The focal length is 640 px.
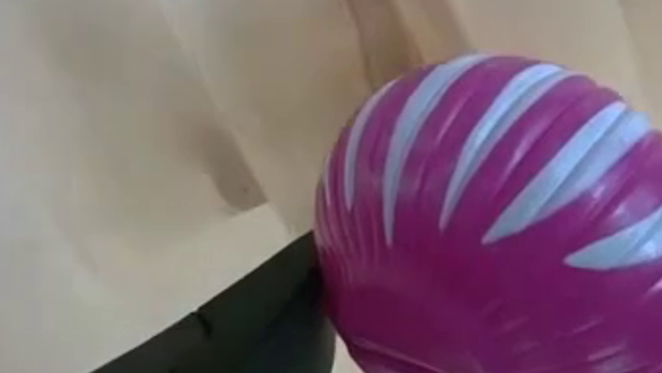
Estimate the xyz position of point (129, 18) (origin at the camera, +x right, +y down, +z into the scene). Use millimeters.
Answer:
(-39, -34, 134)

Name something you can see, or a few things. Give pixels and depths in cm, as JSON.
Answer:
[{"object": "magenta ball", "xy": [520, 252], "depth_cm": 6.9}]

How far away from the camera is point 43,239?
0.15 m

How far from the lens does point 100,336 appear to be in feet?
0.54

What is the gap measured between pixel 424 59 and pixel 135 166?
0.07 meters

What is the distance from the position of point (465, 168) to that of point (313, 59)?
0.237 feet

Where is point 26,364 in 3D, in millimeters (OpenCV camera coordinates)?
(-71, 42, 169)

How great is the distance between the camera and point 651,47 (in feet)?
0.43

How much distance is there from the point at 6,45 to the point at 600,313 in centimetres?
12.4

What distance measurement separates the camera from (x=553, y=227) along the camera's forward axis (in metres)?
0.07

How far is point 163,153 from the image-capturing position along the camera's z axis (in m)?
0.15

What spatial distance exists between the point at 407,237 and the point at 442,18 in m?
0.07

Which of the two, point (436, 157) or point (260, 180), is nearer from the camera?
point (436, 157)

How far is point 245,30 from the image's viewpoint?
5.29 inches

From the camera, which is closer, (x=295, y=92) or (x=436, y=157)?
(x=436, y=157)

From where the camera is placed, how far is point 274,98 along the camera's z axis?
140 millimetres

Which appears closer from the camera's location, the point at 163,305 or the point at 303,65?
the point at 303,65

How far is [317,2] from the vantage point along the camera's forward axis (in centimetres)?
13.2
